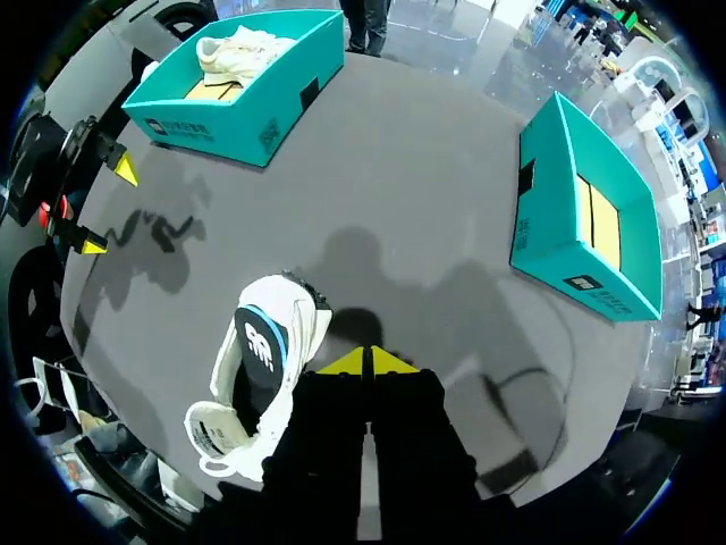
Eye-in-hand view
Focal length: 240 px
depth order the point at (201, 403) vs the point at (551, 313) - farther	The point at (551, 313)
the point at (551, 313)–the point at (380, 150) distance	38.5 cm
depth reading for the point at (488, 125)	36.6 cm
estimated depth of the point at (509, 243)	32.2 cm
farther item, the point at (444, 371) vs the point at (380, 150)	The point at (380, 150)
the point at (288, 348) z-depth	19.3 cm
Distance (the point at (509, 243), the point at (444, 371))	21.3 cm
